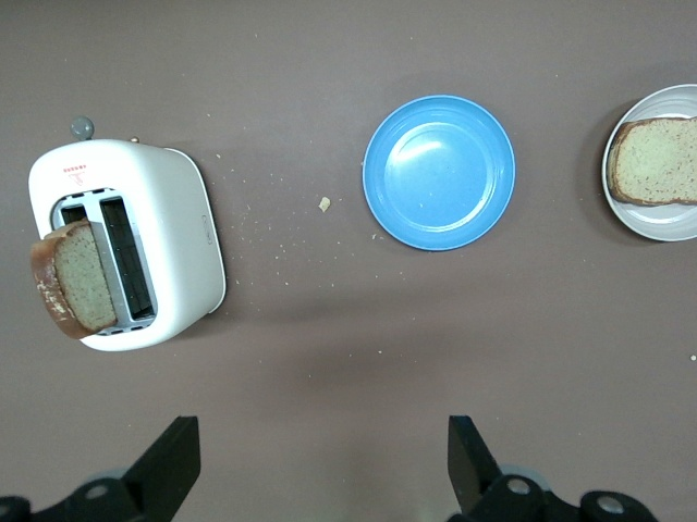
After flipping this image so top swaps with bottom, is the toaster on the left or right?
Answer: left
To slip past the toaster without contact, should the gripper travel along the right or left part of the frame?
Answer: right
